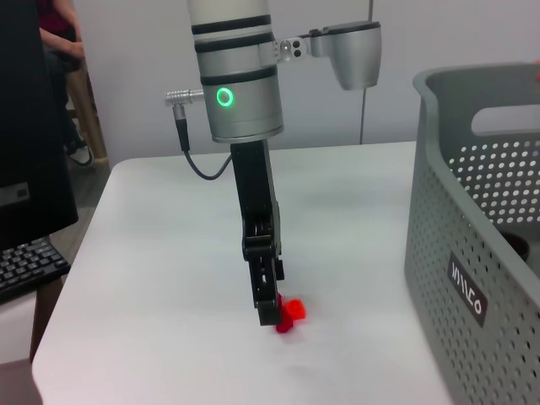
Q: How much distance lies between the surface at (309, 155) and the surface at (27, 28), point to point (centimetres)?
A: ~39.2 centimetres
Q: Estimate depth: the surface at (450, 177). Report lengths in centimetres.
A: ~33.6 centimetres
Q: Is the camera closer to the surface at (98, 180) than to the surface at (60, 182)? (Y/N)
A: N
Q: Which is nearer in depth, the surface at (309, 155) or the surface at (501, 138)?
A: the surface at (501, 138)
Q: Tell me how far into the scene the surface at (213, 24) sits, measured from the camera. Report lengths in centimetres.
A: ~30.8 centimetres
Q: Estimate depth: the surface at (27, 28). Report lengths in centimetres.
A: ~62.7 centimetres
